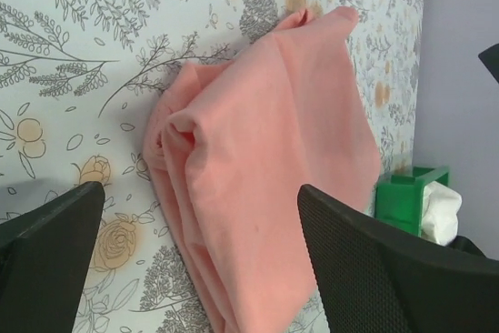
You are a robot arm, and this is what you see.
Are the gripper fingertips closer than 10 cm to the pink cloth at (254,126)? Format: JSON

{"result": true}

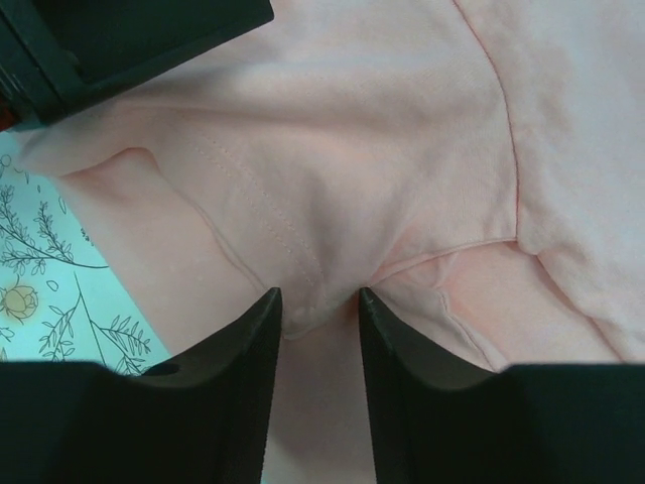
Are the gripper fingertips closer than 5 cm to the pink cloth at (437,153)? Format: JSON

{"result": false}

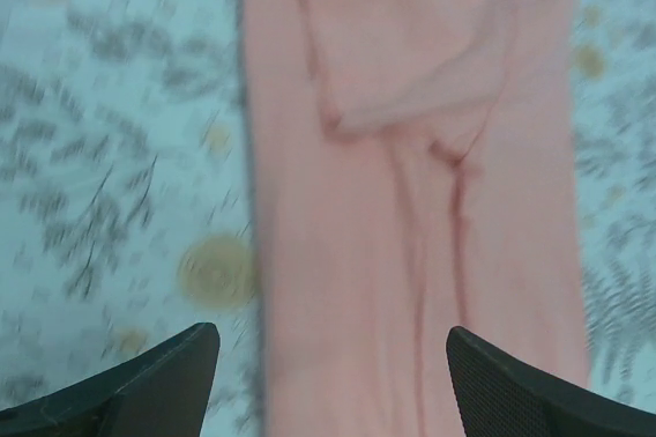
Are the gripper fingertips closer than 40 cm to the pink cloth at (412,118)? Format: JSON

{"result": true}

